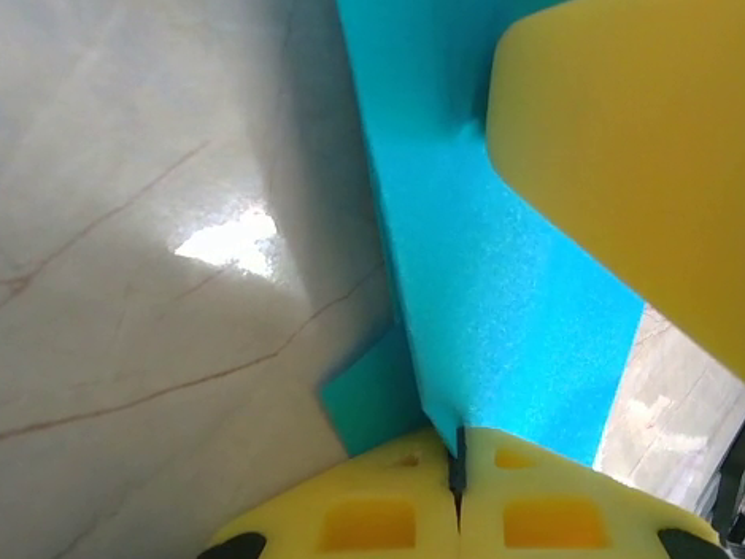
> How far is it from the fingertips to the soft white glare near <234, 237>? Roughly is fine.
54 mm
